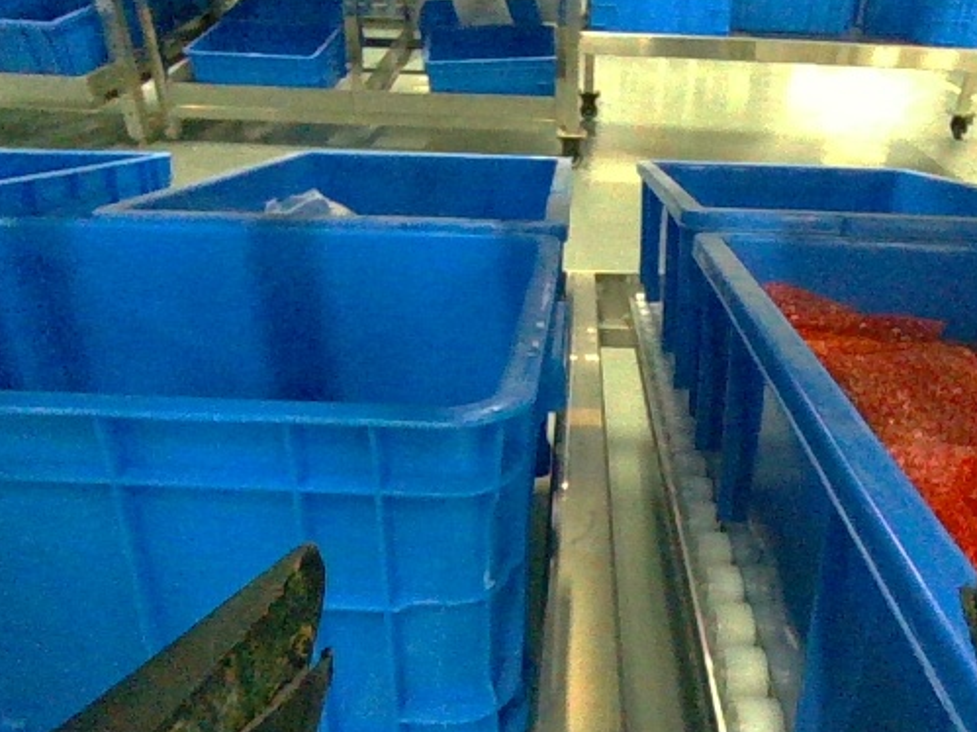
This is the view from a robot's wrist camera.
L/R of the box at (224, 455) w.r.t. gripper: Left
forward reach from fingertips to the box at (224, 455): 14.4 cm
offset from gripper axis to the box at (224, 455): 12.9 cm left, 8.3 cm down
